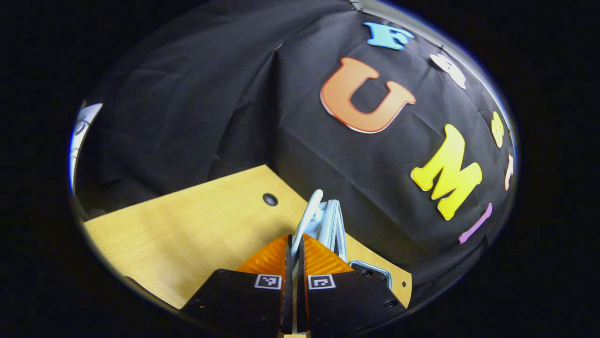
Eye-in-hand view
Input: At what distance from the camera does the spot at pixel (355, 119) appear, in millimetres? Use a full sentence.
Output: From the viewpoint of this photo, the spot at pixel (355, 119) is 421 mm away.
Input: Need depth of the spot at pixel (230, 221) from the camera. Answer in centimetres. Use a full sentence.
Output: From where the picture was taken, the spot at pixel (230, 221) is about 28.5 cm away.
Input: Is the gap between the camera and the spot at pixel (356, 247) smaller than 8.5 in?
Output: No.
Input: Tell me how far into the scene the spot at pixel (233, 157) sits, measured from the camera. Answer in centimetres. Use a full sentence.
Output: Looking through the camera, the spot at pixel (233, 157) is about 62.0 cm away.
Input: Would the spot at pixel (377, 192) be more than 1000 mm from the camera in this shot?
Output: No.
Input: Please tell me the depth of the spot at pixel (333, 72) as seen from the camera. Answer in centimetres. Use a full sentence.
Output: The spot at pixel (333, 72) appears at a camera distance of 40.2 cm.
